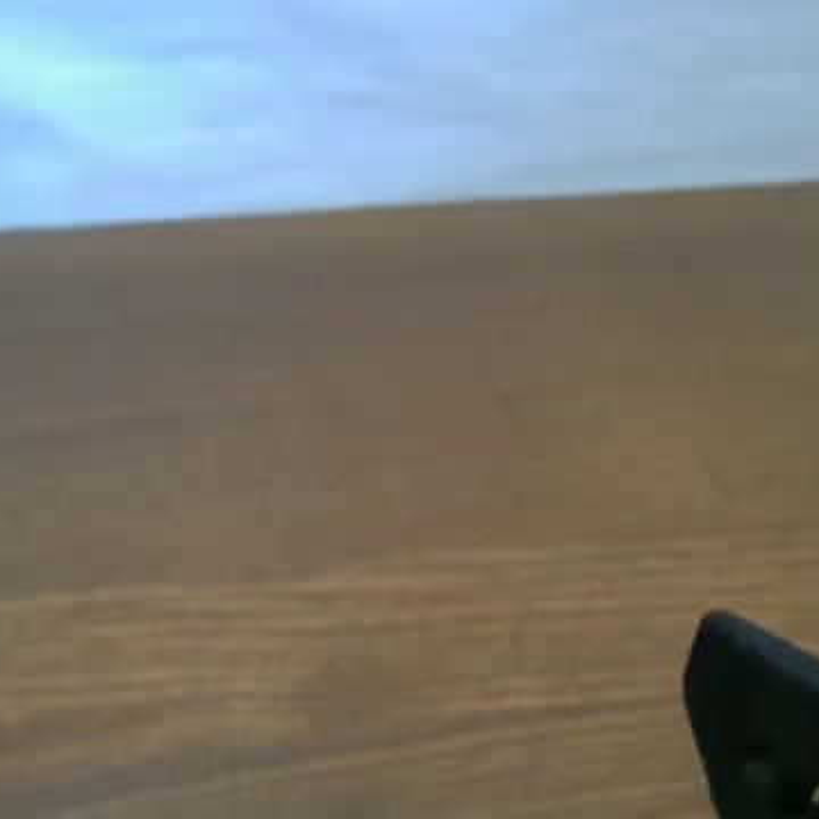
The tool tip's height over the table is 17 centimeters.
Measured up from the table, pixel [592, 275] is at 0 centimeters.
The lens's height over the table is 25 centimeters.
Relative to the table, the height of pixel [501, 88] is 10 centimeters.
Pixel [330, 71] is 11 centimeters above the table.
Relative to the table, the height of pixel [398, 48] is 13 centimeters.
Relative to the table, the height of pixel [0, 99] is 11 centimeters.
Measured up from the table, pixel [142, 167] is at 5 centimeters.
